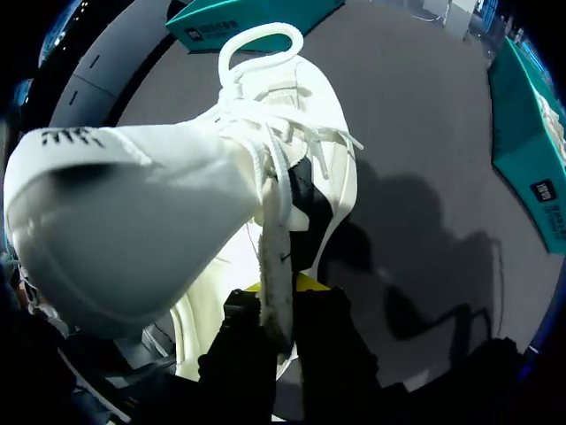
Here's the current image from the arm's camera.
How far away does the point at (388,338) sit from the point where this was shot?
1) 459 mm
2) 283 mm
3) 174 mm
3) 174 mm

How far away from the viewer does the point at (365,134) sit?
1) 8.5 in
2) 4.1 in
1) 8.5 in

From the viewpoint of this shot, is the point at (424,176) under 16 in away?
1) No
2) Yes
2) Yes

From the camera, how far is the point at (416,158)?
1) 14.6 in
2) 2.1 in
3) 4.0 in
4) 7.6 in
4) 7.6 in

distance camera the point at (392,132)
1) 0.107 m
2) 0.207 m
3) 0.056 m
2) 0.207 m

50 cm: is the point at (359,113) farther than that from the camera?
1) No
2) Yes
1) No

